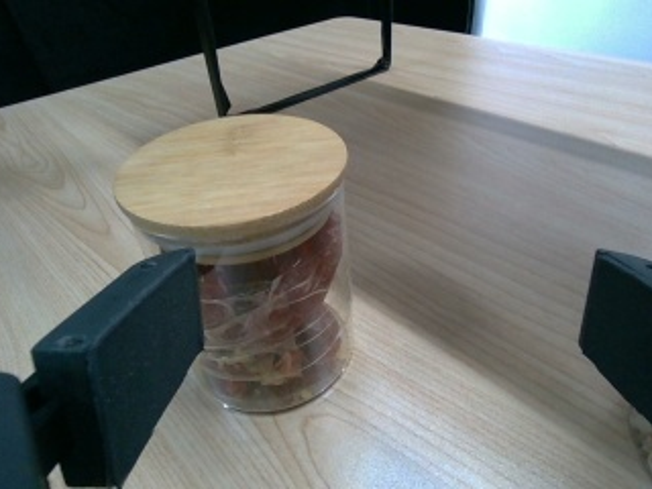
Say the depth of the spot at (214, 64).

Roughly 33.8 centimeters

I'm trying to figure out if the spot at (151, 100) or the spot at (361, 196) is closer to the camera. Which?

The spot at (361, 196)

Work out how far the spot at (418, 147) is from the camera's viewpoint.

Roughly 31.4 centimeters

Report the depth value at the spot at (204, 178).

Roughly 12.5 centimeters

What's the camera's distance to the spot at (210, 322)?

Roughly 13.0 centimeters

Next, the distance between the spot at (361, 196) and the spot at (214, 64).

Roughly 16.5 centimeters

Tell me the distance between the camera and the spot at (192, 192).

Roughly 11.9 centimeters

